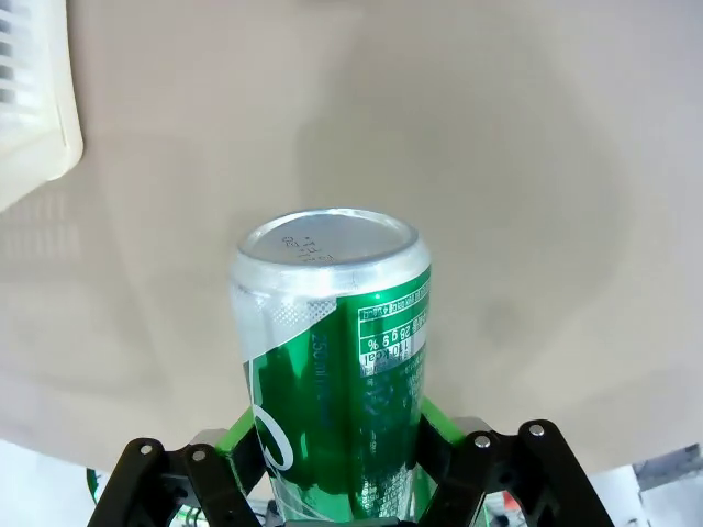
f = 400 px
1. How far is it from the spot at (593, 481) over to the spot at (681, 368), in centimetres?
approx 38.1 centimetres
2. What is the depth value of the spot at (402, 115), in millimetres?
The camera is 170 millimetres from the spot at (402, 115).
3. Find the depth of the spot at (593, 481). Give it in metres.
It's about 0.520 metres away.
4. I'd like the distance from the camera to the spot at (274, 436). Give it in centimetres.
Estimated at 9.5 centimetres.
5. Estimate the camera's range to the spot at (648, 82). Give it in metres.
I'd estimate 0.151 metres.
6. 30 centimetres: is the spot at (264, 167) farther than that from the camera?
no
